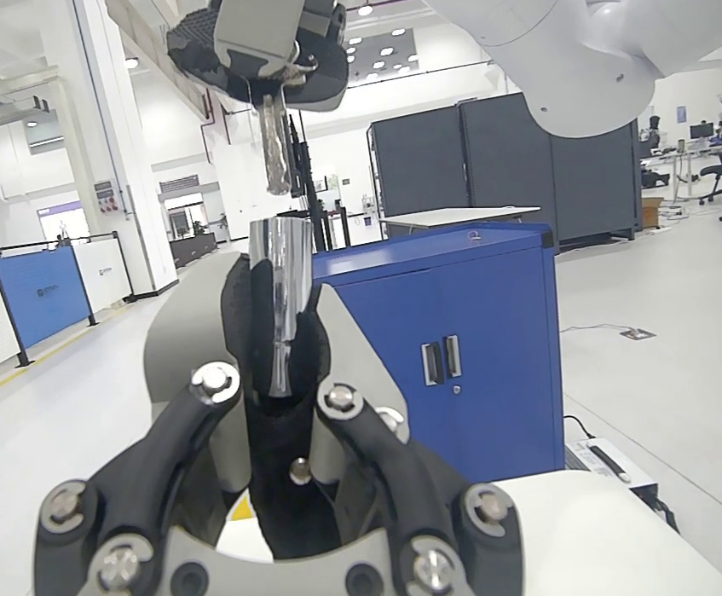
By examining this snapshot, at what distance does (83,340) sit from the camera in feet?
13.256

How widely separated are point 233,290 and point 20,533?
1.883 metres

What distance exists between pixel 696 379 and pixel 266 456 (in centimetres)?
231.3

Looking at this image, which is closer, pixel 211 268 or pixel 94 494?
pixel 94 494

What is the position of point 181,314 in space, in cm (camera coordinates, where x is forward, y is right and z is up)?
(9.7, -4.5, -0.4)

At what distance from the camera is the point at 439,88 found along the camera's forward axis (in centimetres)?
665.4

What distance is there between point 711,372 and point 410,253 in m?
1.654

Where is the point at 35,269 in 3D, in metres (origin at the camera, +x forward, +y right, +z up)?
(3.681, -3.373, 0.305)

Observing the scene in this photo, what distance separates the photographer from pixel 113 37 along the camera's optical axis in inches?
182.24

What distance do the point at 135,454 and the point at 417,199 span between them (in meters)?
4.191

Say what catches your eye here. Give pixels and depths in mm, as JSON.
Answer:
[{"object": "glossy pale floor", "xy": [699, 367], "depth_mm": 1973}, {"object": "blue metal cabinet", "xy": [469, 317], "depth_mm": 1068}]

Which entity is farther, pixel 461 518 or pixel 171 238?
pixel 171 238

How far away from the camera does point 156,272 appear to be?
221.99 inches

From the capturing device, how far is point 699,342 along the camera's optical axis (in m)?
2.202

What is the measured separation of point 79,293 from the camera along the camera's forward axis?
4.373m

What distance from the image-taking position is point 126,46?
520.7cm

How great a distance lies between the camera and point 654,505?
1.160m

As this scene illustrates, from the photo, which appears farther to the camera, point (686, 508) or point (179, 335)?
point (686, 508)
